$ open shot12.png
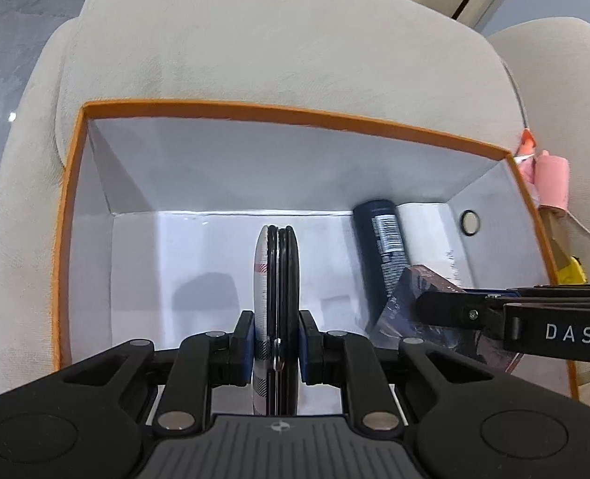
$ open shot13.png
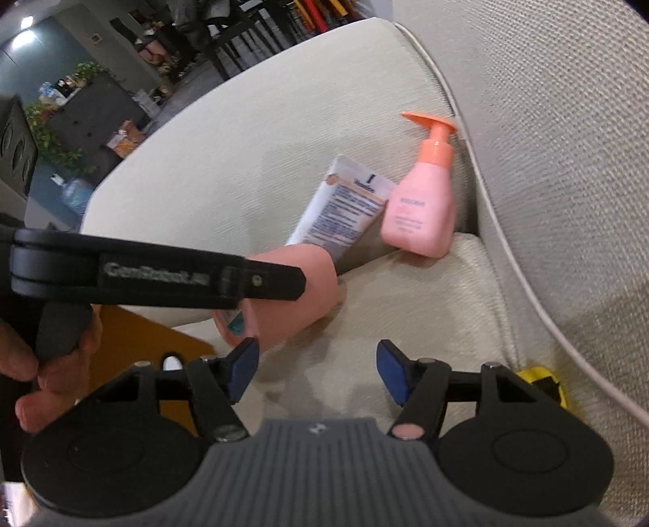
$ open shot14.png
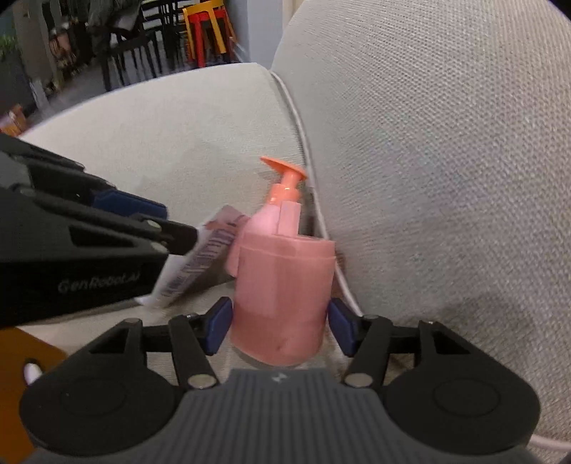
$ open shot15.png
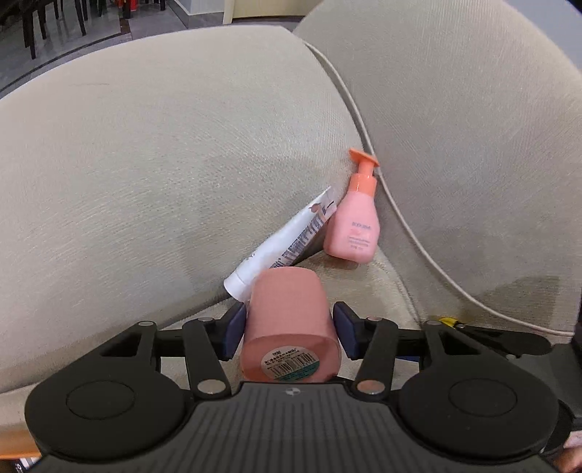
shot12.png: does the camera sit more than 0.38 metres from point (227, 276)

no

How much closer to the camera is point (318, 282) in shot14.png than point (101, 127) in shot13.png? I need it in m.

1.924 metres

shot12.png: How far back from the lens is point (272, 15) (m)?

0.308 metres

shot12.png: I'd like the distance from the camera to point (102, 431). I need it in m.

0.051 metres

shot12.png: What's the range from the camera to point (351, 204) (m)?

0.292 metres

